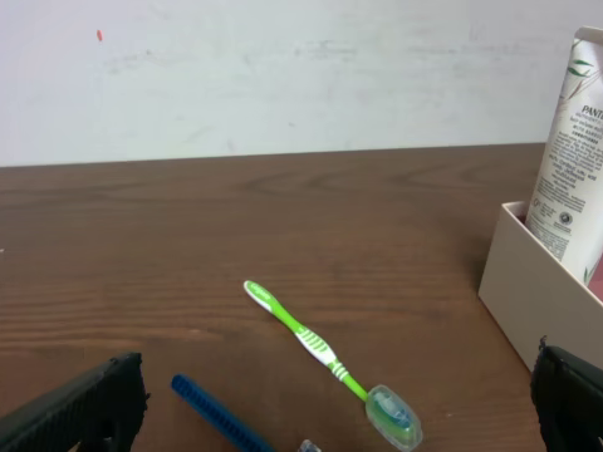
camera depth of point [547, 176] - 248 millimetres
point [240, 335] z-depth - 319 millimetres
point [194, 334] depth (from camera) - 322 millimetres
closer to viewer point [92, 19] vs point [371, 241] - point [371, 241]
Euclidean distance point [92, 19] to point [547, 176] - 522 millimetres
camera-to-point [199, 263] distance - 398 millimetres
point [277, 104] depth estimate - 568 millimetres
